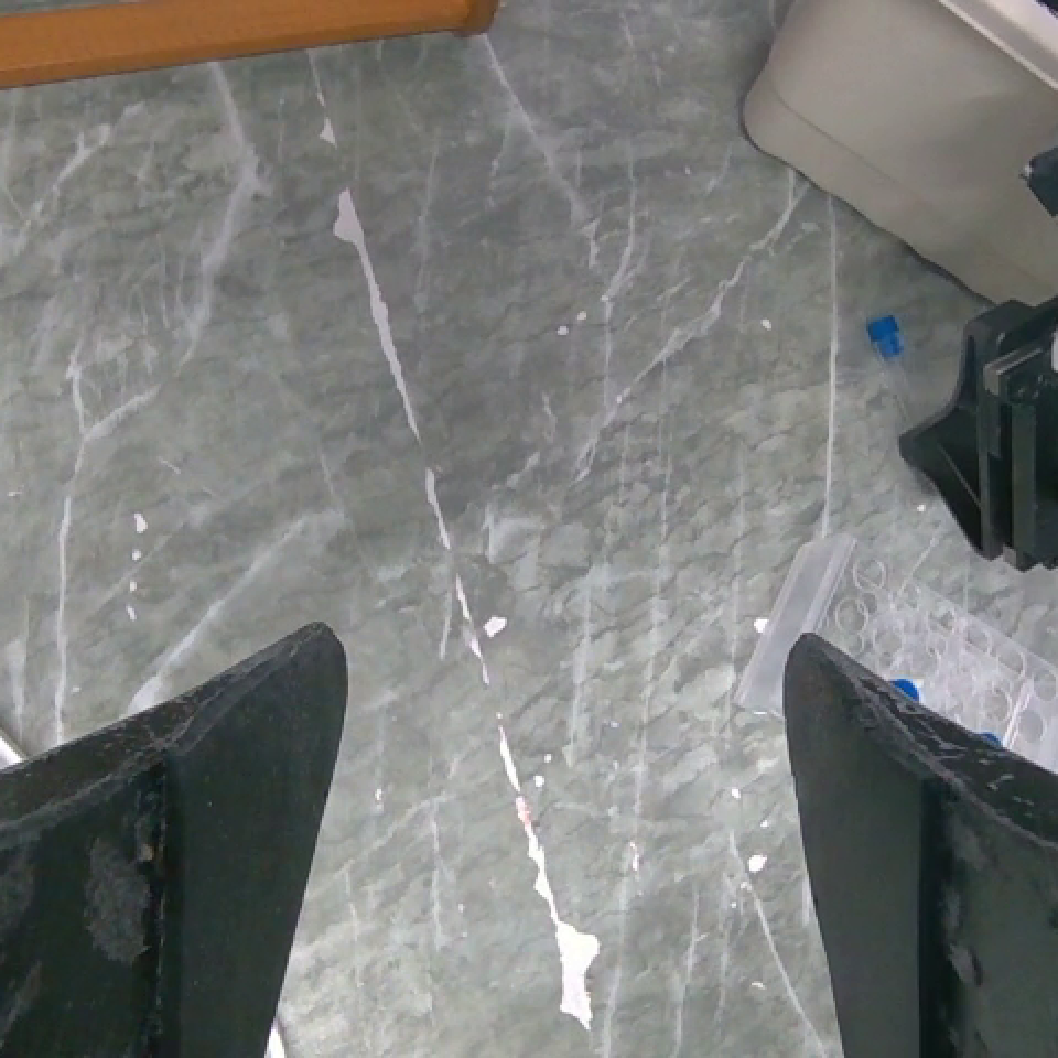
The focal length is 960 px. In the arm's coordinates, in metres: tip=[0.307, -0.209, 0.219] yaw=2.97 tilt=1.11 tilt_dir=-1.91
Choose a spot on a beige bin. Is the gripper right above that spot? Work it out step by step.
Beige bin: pixel (911, 98)
Spot straight below the gripper: (395, 689)
Offset right in the picture ~ 0.162 m
Offset up in the picture ~ 0.215 m
Picture right, in the arm's axes = (cos(yaw), sin(yaw)) = (cos(2.97), sin(2.97)) = (-0.985, 0.171)
Picture up, in the arm's axes = (-sin(yaw), cos(yaw)) = (-0.171, -0.985)
Move = offset right * picture right + offset up * picture up = 0.162 * (-0.985, 0.171) + 0.215 * (-0.171, -0.985) = (-0.196, -0.184) m
Target = tip + move = (0.307, -0.209) + (-0.196, -0.184) = (0.111, -0.393) m
Distance to move = sqrt((-0.196)**2 + (-0.184)**2) = 0.269 m
Lined up (within 0.02 m)? 0.269 >= 0.02, so no
